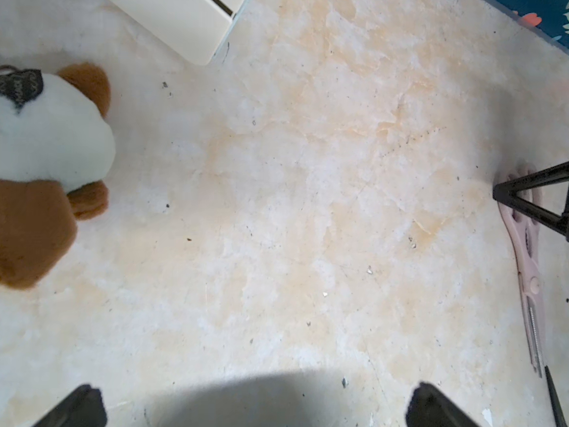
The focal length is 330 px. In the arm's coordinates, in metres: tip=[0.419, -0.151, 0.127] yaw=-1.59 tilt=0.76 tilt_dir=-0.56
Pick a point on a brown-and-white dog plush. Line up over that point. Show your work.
Brown-and-white dog plush: at (13, 137)
Spot straight below the gripper: (178, 335)
Gap right in the image ≈ -0.080 m
Gap up in the image ≈ 0.085 m
Image right, in the arm's axes = (cos(yaw), sin(yaw)) = (cos(-1.59), sin(-1.59)) = (-0.019, -1.000)
Image up, in the arm's axes = (-sin(yaw), cos(yaw)) = (1.000, -0.019)
Move = gap right × image right + gap up × image up = -0.080 × (-0.019, -1.000) + 0.085 × (1.000, -0.019) = (0.087, 0.078) m
New position = tip + move = (0.419, -0.151) + (0.087, 0.078) = (0.506, -0.073) m
Distance to move = √(0.087² + 0.078²) = 0.117 m
Already lined up (within 0.02 m)? 0.117 ≥ 0.02, so no
